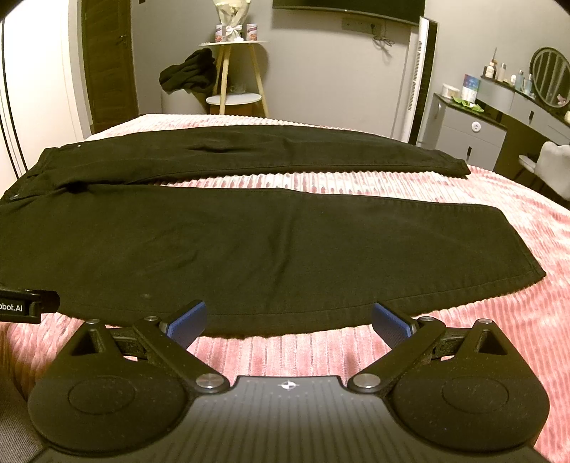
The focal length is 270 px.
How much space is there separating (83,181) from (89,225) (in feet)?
0.387

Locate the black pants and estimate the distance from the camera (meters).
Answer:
(232,242), 0.278 meters

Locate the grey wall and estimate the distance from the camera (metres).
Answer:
(321, 71), 1.601 metres

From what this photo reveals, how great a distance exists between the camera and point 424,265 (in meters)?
0.270

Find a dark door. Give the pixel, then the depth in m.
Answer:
(109,64), 1.876 m

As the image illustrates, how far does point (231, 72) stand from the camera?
1.717m

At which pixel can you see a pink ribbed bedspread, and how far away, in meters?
[457,188], 0.435 meters

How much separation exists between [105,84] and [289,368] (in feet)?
10.828

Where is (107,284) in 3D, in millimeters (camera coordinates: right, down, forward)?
(-184, 44, 224)

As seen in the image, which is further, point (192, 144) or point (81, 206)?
point (192, 144)

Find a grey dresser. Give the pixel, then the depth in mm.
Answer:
(467, 134), 1136 mm

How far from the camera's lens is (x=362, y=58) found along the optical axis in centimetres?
145.0

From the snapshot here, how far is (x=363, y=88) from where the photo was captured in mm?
1582

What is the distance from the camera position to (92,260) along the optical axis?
243mm

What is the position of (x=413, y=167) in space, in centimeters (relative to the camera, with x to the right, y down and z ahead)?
(23.3, -13.8, 45.3)

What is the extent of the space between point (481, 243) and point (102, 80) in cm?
341.0

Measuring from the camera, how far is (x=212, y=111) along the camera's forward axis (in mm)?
1701

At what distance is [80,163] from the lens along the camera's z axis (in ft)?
1.276

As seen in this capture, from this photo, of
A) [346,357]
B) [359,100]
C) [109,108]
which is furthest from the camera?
[109,108]

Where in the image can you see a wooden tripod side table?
(233,98)

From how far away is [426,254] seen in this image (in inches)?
11.07

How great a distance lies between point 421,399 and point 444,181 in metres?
0.507
